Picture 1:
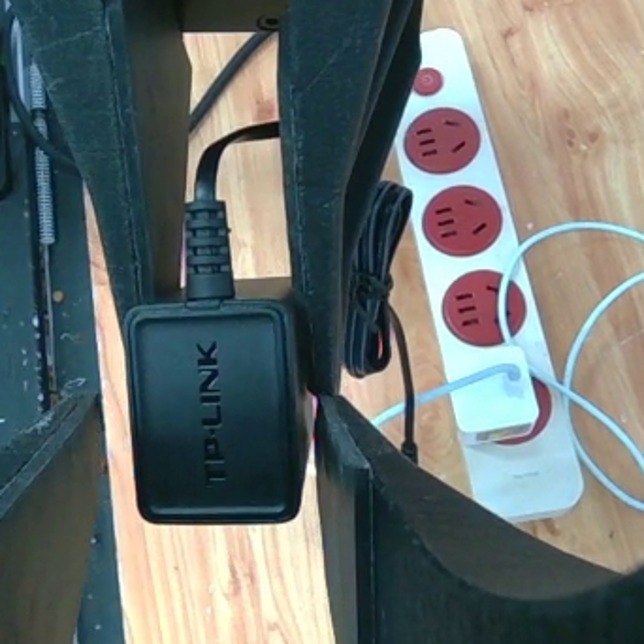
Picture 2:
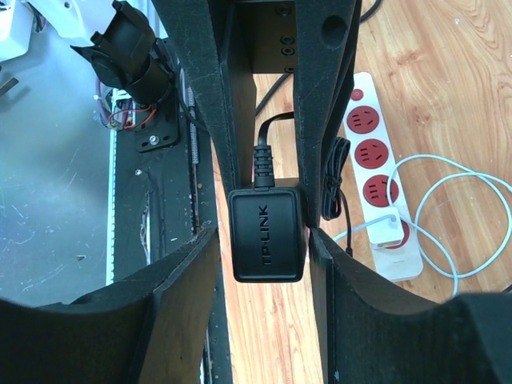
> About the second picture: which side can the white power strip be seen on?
Right.
